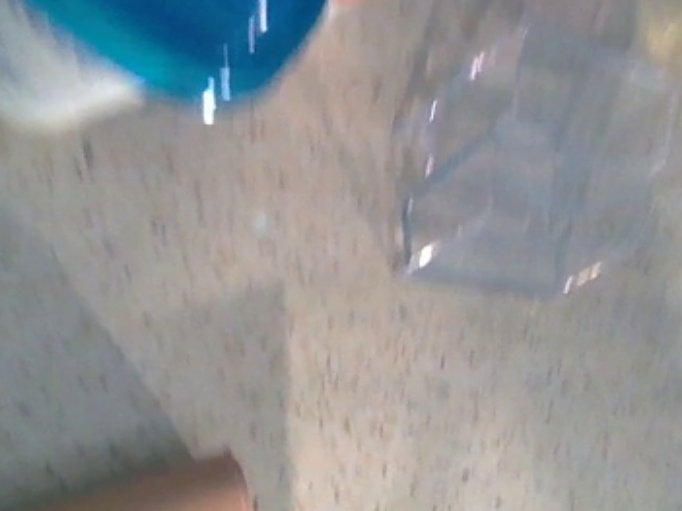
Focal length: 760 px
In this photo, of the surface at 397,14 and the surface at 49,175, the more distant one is the surface at 397,14.
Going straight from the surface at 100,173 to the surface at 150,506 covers 3.9 in.
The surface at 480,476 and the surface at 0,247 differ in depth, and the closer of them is the surface at 0,247.
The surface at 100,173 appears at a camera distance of 8.9 in.
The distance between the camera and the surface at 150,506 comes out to 7.9 in.
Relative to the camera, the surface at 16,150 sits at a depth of 8.3 in.
